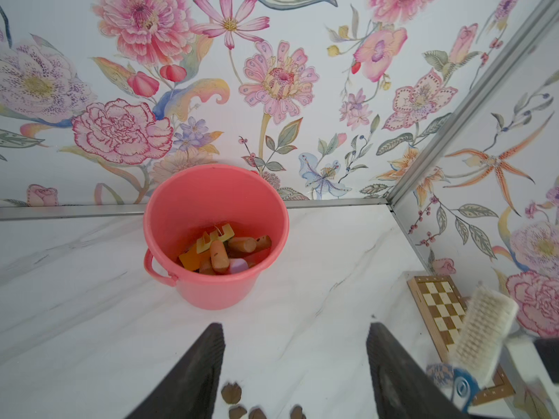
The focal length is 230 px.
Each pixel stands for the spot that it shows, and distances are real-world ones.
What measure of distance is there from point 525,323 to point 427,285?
0.203m

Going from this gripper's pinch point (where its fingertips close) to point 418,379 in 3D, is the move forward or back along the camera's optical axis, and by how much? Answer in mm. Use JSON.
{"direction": "back", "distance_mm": 32}

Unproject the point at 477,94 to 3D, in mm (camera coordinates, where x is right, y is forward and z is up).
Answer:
(482, 532, 263)

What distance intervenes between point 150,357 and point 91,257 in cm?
20.9

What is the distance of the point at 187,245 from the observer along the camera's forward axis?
1.635ft

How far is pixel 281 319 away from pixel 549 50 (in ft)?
2.421

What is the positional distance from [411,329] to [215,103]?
610 mm

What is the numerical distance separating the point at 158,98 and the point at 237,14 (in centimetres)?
18.7

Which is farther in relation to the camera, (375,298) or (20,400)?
(375,298)

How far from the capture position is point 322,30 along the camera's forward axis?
39.4 centimetres

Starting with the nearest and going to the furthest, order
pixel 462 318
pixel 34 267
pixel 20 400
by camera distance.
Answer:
pixel 20 400, pixel 34 267, pixel 462 318

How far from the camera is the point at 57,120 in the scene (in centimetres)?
41.3

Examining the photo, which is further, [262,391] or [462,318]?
[462,318]

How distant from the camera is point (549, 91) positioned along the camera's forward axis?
431 millimetres

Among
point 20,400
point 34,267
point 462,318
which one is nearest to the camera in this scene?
point 20,400

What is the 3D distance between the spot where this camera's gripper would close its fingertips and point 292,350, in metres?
0.392

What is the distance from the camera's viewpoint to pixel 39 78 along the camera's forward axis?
1.201 ft

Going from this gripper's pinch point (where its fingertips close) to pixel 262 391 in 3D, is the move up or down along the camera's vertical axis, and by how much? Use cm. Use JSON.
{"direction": "down", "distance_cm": 22.9}

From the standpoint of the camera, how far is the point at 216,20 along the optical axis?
35.6cm

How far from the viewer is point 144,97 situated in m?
0.417

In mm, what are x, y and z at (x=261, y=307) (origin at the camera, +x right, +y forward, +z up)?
(-34, 470, -180)

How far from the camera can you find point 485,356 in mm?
218

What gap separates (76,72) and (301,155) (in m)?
0.430

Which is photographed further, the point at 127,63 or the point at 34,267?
the point at 34,267

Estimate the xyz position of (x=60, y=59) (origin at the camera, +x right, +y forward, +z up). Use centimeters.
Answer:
(-31.0, 35.4, 20.1)

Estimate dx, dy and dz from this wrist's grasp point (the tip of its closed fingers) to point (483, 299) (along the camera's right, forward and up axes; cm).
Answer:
(20.4, 13.3, -3.8)

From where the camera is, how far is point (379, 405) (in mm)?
84
